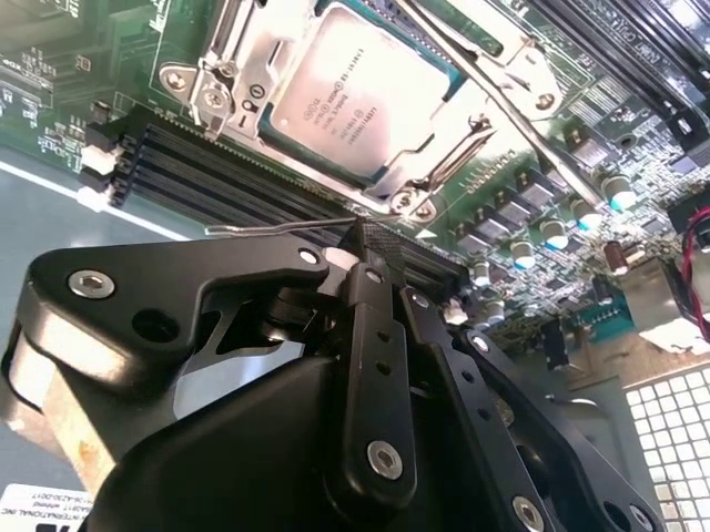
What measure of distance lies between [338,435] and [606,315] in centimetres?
17.8

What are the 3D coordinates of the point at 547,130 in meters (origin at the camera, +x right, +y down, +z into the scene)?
(0.059, -0.041, 0.133)

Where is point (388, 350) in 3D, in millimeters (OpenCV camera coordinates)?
(7, 17, 89)

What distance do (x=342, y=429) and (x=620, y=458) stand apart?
170mm

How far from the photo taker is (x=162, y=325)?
0.072 metres

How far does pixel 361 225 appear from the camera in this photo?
150 mm

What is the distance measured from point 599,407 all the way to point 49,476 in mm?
211

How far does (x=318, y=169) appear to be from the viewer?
0.148m

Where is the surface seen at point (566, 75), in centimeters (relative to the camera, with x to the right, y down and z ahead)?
(5.8, -5.2, 12.0)

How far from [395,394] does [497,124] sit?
0.292 feet

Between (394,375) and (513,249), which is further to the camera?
(513,249)

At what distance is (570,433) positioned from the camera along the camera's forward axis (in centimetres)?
9.6

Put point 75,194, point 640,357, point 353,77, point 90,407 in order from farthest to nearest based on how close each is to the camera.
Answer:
point 640,357 → point 75,194 → point 353,77 → point 90,407

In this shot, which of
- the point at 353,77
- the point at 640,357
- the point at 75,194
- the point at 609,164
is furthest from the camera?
the point at 640,357

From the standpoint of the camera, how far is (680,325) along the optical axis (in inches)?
6.31

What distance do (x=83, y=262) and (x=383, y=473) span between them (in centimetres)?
5.8

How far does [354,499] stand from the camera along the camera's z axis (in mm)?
58

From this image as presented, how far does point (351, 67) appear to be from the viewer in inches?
4.55

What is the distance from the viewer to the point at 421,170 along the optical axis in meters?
0.143

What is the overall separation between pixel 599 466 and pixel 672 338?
10.8 centimetres

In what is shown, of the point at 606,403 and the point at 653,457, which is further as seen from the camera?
the point at 606,403

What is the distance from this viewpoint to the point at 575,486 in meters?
0.084

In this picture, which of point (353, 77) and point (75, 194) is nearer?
point (353, 77)
